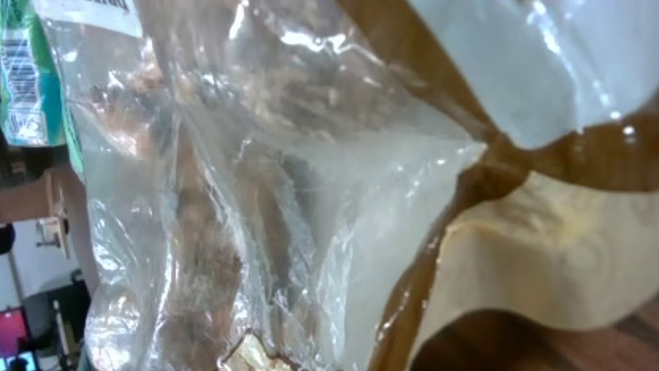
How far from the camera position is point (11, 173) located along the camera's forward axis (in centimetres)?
55.6

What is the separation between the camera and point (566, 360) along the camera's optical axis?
58 millimetres

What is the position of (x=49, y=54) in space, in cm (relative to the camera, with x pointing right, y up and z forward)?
(-11.0, 5.1, 21.1)

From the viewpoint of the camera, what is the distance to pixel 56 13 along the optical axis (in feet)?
0.638

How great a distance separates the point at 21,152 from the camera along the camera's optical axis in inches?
21.77

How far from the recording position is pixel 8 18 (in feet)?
0.688

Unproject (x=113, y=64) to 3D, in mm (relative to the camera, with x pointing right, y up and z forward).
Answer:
(-76, 42, 187)

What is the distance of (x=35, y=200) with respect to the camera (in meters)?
0.855

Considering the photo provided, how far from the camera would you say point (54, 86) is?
0.216 meters

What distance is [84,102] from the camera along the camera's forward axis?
20.0 centimetres

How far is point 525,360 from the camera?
0.063 metres

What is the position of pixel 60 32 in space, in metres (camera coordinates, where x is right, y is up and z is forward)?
(-0.098, 0.056, 0.198)
